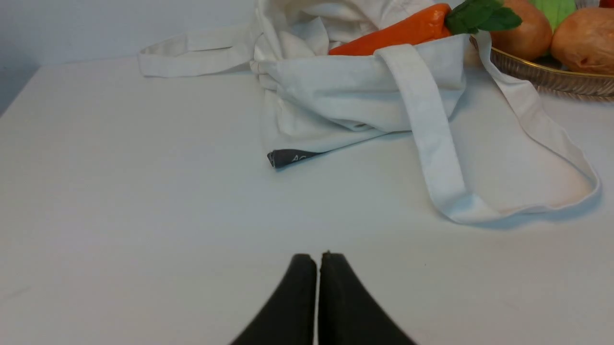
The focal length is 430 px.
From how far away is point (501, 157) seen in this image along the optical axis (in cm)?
35.1

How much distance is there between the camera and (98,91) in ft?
1.529

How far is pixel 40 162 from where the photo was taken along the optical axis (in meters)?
0.375

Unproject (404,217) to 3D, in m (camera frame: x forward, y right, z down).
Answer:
(0.310, 0.069, 0.028)

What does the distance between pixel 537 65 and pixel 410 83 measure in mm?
164

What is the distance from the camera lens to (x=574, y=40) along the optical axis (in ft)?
1.277

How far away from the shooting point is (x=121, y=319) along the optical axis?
10.20 inches

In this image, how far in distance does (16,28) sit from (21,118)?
142mm

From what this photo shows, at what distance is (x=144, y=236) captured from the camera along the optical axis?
30.7 centimetres

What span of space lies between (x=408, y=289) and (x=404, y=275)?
0.010 m

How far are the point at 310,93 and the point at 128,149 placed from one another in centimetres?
17.0

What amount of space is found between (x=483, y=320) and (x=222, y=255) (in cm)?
16.6

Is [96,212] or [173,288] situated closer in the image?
[173,288]

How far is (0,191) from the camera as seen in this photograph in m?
0.349

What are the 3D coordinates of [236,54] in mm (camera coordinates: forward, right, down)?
(476, -79, -135)

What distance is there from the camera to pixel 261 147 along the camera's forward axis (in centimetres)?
37.9

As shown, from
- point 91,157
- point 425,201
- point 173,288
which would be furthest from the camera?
point 91,157

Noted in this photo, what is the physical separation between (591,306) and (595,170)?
119 mm

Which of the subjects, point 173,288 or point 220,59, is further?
point 220,59

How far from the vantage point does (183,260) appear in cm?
29.0

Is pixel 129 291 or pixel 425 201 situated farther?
pixel 425 201

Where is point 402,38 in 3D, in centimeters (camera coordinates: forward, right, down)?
(40.6, 8.7, -13.1)

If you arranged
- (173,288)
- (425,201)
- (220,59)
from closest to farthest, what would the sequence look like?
(173,288) < (425,201) < (220,59)
